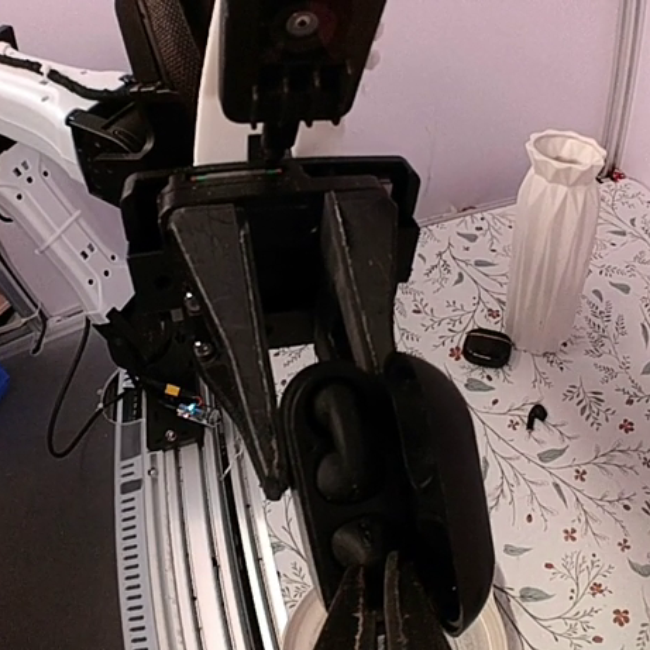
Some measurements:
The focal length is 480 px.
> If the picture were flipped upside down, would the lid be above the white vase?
Yes.
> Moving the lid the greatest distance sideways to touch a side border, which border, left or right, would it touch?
Left.
